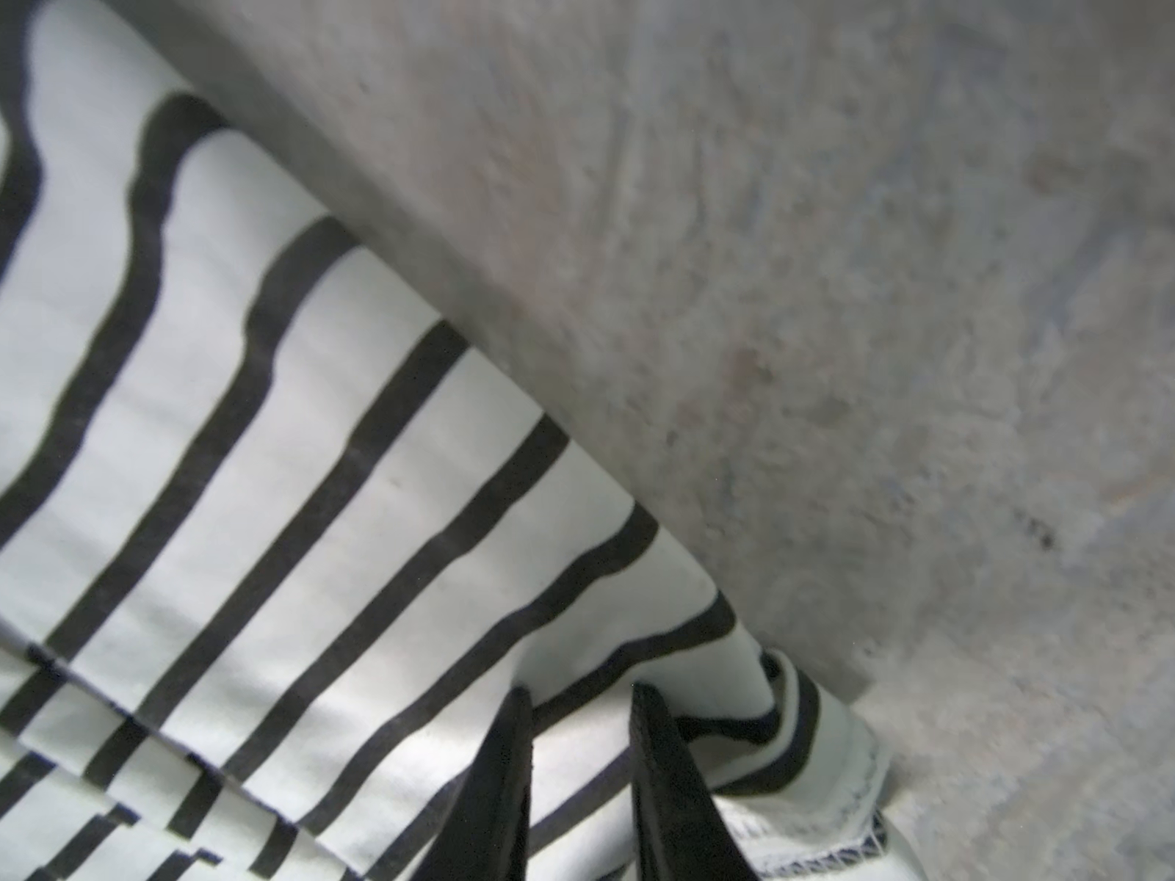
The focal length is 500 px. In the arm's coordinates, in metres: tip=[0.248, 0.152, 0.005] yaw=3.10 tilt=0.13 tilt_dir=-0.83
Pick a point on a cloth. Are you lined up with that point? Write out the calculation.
Cloth: at (236, 496)
Where the gripper would land: (571, 716)
Offset right in the picture ≈ -0.053 m
Offset up in the picture ≈ 0.044 m
Picture right, in the arm's axes = (cos(yaw), sin(yaw)) = (cos(3.10), sin(3.10)) = (-0.999, 0.042)
Picture up, in the arm's axes = (-sin(yaw), cos(yaw)) = (-0.042, -0.999)
Move = offset right · picture right + offset up · picture up = -0.053 · (-0.999, 0.042) + 0.044 · (-0.042, -0.999) = (0.051, -0.046) m
New position = tip + move = (0.248, 0.152) + (0.051, -0.046) = (0.299, 0.106) m
Length of the move = √(0.051² + (-0.046)²) = 0.069 m
Lined up (within 0.02 m)? 0.069 ≥ 0.02, so no
